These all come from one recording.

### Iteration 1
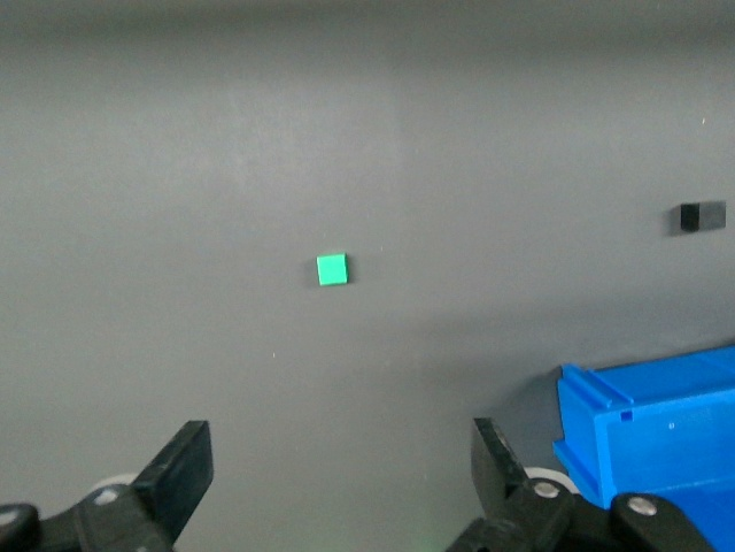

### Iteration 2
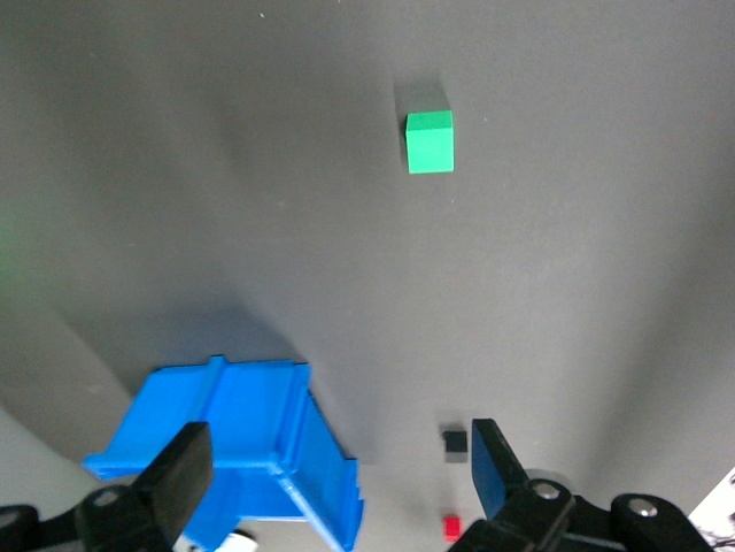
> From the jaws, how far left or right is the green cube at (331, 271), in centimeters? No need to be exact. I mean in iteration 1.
About 4 cm to the left, I think.
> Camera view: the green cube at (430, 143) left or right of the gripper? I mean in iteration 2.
It's right for the green cube at (430, 143).
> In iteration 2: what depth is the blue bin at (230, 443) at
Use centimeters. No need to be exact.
It's 51 cm away.
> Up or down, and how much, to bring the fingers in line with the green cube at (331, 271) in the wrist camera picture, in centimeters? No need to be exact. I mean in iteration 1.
4 cm up in the wrist view.
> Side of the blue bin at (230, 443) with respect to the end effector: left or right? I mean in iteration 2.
Pretty sure it's left.
